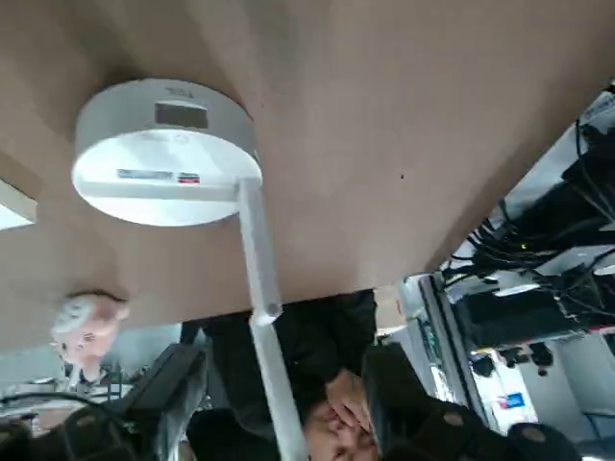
Q1. From this vantage point, how far off is point (414, 137)?
A1. The z-distance from the camera to point (414, 137) is 30.7 cm.

Q2. I need to know which is nearer the camera, point (73, 129) or point (126, 303).
A2. Between point (126, 303) and point (73, 129), the nearer to the camera turns out to be point (73, 129).

Q3. From where this photo was taken, how far away is point (200, 273)?
A3. Measured from the camera, point (200, 273) is 51.0 cm away.

